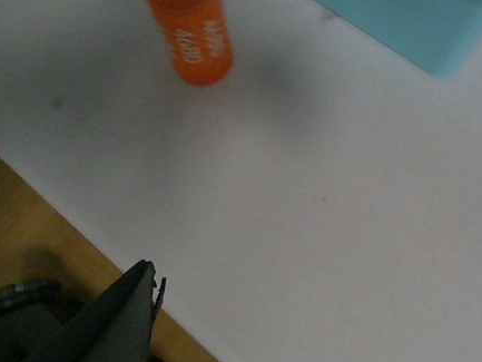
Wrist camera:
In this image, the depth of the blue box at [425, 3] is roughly 276 mm.
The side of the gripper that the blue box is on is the right.
